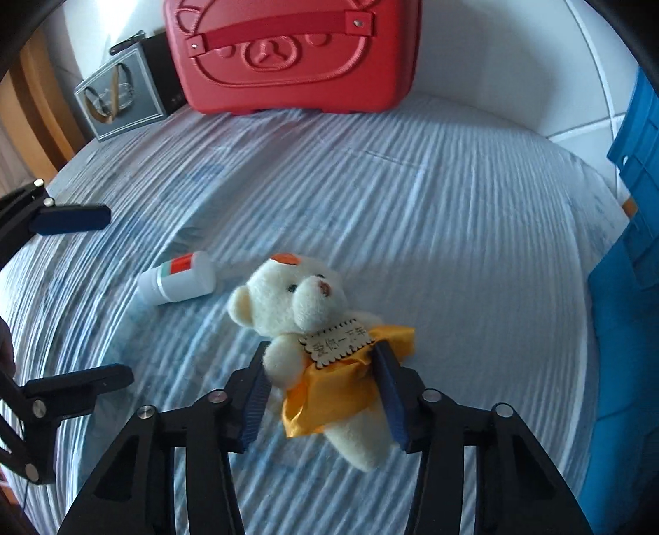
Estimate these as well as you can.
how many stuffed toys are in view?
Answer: just one
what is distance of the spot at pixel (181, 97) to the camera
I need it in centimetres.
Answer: Approx. 33.2 centimetres.
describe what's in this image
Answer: A wrist or gripper camera looks down at a striped cloth with a teddy bear in a shiny orange outfit between black gripper jaws, a white bottle lying nearby, a red case and a small grey box at the back, and a blue plastic item on the right.
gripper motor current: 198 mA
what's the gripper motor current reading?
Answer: The gripper motor current is 198 mA.
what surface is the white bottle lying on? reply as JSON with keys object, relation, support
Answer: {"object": "white bottle", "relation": "on", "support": "striped cloth"}
